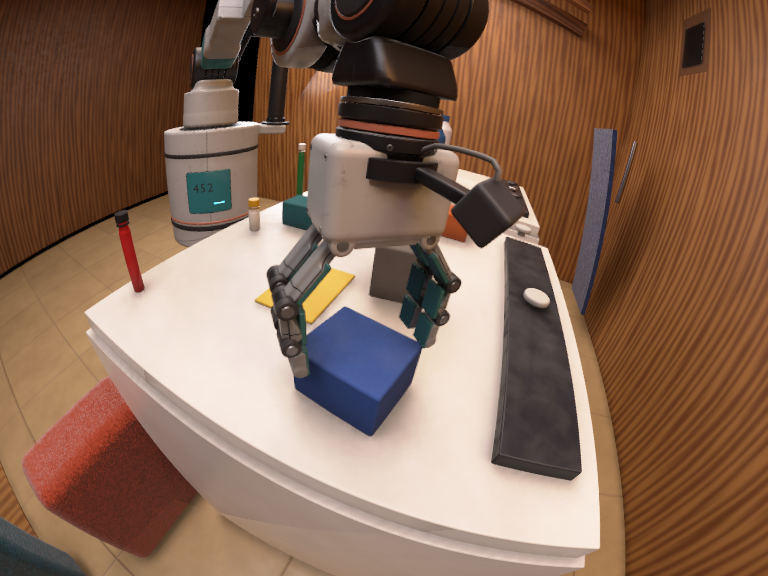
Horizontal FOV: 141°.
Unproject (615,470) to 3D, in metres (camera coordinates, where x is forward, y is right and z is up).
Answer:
(1.030, 1.118, -0.881)

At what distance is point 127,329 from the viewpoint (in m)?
0.29

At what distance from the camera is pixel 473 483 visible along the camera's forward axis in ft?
0.73

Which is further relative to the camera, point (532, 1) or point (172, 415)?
point (532, 1)

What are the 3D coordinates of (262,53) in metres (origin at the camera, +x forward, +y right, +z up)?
(2.477, -1.288, 2.485)

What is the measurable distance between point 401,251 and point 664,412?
1.43 m

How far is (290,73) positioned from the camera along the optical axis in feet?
8.29

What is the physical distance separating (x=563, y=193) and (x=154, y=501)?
3133 millimetres

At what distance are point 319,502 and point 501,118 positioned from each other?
2.72 m

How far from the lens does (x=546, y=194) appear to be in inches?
92.52

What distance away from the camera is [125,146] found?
2485mm

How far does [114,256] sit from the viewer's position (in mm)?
1925

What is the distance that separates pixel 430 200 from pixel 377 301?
0.26 m

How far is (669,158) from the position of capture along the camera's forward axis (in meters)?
1.19

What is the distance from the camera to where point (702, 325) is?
80.6 centimetres

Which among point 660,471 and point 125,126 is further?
point 125,126

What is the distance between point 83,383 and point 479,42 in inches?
137.22

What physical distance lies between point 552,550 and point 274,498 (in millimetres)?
280

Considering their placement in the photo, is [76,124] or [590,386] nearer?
[590,386]

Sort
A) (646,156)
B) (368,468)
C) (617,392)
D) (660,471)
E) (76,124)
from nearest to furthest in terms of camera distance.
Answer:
(368,468)
(660,471)
(617,392)
(646,156)
(76,124)

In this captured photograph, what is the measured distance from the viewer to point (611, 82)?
166.2cm

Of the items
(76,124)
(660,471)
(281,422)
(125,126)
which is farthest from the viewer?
(125,126)

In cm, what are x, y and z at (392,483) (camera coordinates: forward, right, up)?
(21.7, 0.7, -15.7)
